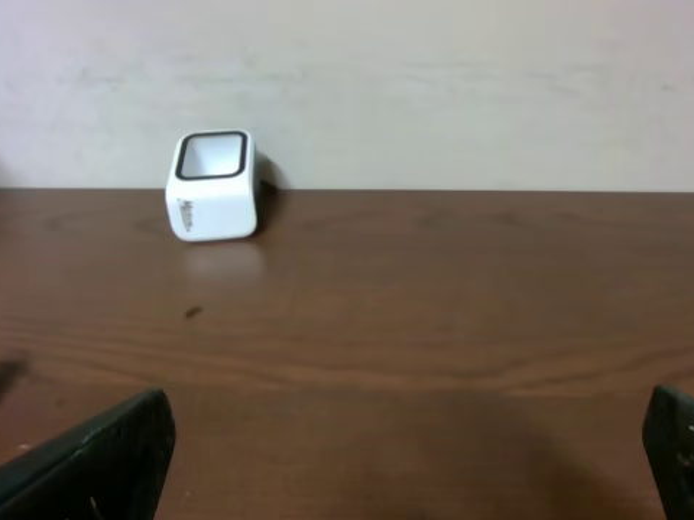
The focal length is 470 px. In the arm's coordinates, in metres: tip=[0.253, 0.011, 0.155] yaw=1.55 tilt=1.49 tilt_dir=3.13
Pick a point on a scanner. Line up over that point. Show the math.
Scanner: pixel (213, 185)
Going straight down, the gripper lands: below the image
Error right in the image ≈ -0.200 m
Error up in the image ≈ 0.387 m
Image right, in the arm's axes = (cos(yaw), sin(yaw)) = (cos(1.55), sin(1.55)) = (0.021, 1.000)
Image up, in the arm's axes = (-sin(yaw), cos(yaw)) = (-1.000, 0.021)
Move = error right * image right + error up * image up = -0.200 * (0.021, 1.000) + 0.387 * (-1.000, 0.021) = (-0.391, -0.192) m
New position = tip + move = (0.253, 0.011) + (-0.391, -0.192) = (-0.138, -0.181) m
Distance to move = sqrt((-0.391)^2 + (-0.192)^2) = 0.436 m
Lined up to begin with (within 0.02 m)? 0.436 >= 0.02, so no
